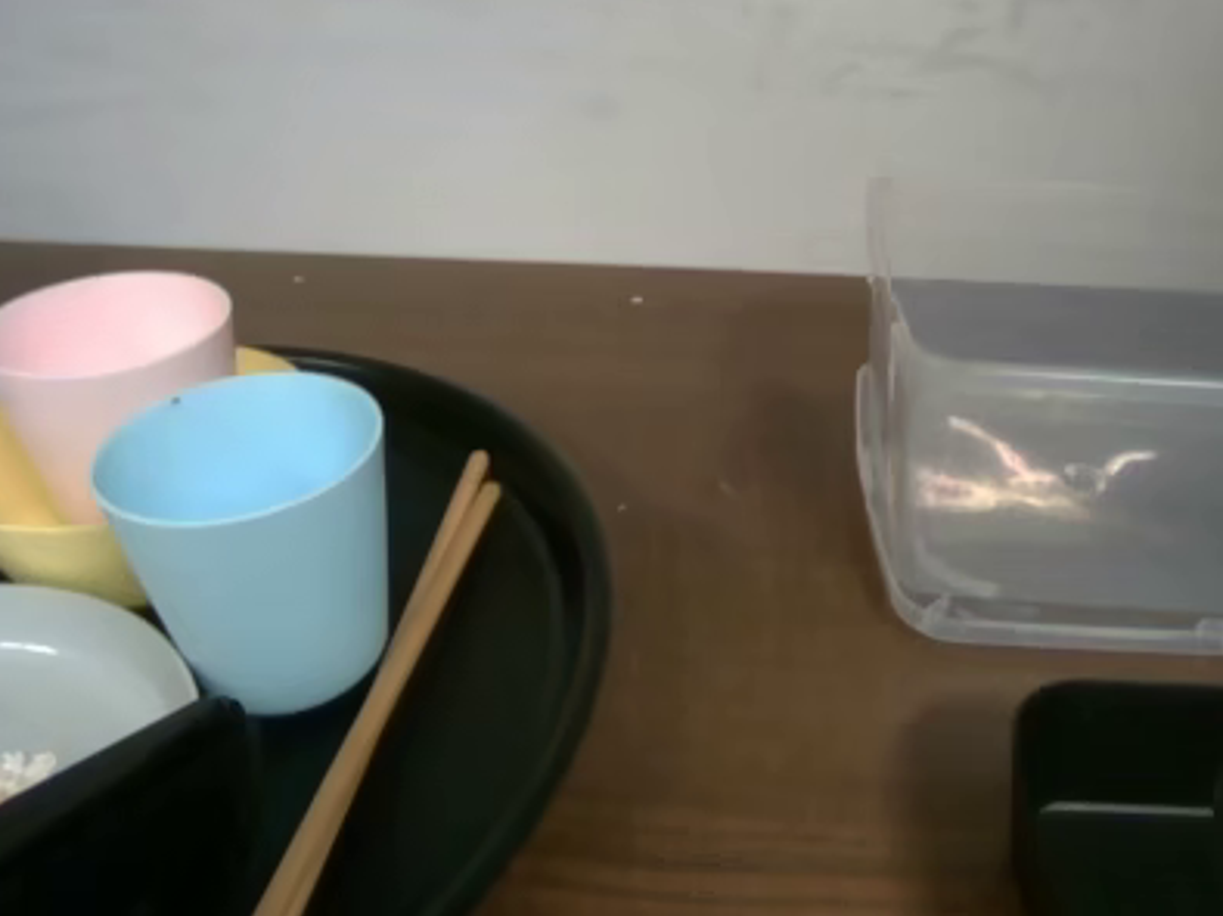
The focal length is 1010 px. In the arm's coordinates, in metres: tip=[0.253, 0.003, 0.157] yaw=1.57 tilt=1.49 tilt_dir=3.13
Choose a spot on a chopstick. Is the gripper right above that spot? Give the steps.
Chopstick: pixel (284, 902)
Spot straight below the gripper: below the picture
Offset right in the picture ≈ -0.101 m
Offset up in the picture ≈ 0.080 m
Picture right, in the arm's axes = (cos(yaw), sin(yaw)) = (cos(1.57), sin(1.57)) = (0.001, 1.000)
Picture up, in the arm's axes = (-sin(yaw), cos(yaw)) = (-1.000, 0.001)
Move = offset right × picture right + offset up × picture up = -0.101 × (0.001, 1.000) + 0.080 × (-1.000, 0.001) = (-0.080, -0.101) m
Goal = tip + move = (0.253, 0.003) + (-0.080, -0.101) = (0.173, -0.098) m
Distance to move = √((-0.080)² + (-0.101)²) = 0.129 m
Lined up (within 0.02 m)? 0.129 ≥ 0.02, so no
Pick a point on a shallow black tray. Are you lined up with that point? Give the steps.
Shallow black tray: pixel (488, 718)
Spot straight below the gripper: below the picture
Offset right in the picture ≈ -0.069 m
Offset up in the picture ≈ 0.152 m
Picture right, in the arm's axes = (cos(yaw), sin(yaw)) = (cos(1.57), sin(1.57)) = (0.001, 1.000)
Picture up, in the arm's axes = (-sin(yaw), cos(yaw)) = (-1.000, 0.001)
Move = offset right × picture right + offset up × picture up = -0.069 × (0.001, 1.000) + 0.152 × (-1.000, 0.001) = (-0.152, -0.069) m
Goal = tip + move = (0.253, 0.003) + (-0.152, -0.069) = (0.101, -0.066) m
Distance to move = √((-0.152)² + (-0.069)²) = 0.167 m
Lined up (within 0.02 m)? 0.167 ≥ 0.02, so no
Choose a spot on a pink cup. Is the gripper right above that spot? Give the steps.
Pink cup: pixel (97, 343)
Spot straight below the gripper: below the picture
Offset right in the picture ≈ -0.221 m
Offset up in the picture ≈ 0.248 m
Picture right, in the arm's axes = (cos(yaw), sin(yaw)) = (cos(1.57), sin(1.57)) = (0.001, 1.000)
Picture up, in the arm's axes = (-sin(yaw), cos(yaw)) = (-1.000, 0.001)
Move = offset right × picture right + offset up × picture up = -0.221 × (0.001, 1.000) + 0.248 × (-1.000, 0.001) = (-0.248, -0.221) m
Goal = tip + move = (0.253, 0.003) + (-0.248, -0.221) = (0.005, -0.218) m
Distance to move = √((-0.248)² + (-0.221)²) = 0.332 m
Lined up (within 0.02 m)? 0.332 ≥ 0.02, so no
